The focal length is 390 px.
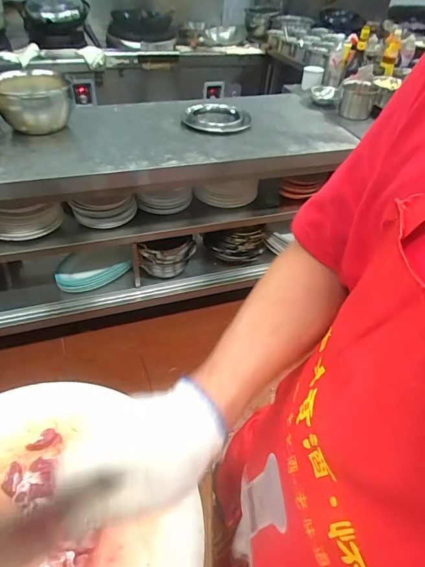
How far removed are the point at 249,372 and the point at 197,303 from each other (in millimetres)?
1448

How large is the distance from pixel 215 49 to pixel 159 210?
1496 mm

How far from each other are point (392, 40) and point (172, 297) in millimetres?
1674

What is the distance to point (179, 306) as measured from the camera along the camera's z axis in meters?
1.752

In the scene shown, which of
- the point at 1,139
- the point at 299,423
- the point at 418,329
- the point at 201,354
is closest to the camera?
the point at 418,329

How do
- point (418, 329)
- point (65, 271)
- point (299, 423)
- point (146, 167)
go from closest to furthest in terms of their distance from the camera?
point (418, 329) < point (299, 423) < point (146, 167) < point (65, 271)

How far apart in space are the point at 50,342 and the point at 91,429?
120.9 cm

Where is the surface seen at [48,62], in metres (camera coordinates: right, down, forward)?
(-0.928, -1.251, 2.213)

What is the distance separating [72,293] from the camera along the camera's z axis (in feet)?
5.250

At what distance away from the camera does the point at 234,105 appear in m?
1.643

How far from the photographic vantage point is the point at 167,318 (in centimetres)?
178.7

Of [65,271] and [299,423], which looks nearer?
[299,423]

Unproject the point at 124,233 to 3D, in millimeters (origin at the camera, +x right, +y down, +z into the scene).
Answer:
(-335, -192, 1489)

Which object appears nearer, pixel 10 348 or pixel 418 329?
pixel 418 329

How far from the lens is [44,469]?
49.9 cm

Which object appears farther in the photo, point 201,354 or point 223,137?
point 201,354

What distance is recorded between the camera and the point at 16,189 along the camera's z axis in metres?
1.168

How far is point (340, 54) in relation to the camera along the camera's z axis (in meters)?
1.979

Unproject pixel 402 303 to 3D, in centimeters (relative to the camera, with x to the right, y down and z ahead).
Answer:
(10.8, 1.1, 22.3)

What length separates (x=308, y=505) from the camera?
11.31 inches

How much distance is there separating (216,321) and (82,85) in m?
1.597

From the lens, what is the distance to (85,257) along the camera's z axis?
1699 millimetres

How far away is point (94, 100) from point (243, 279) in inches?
62.43
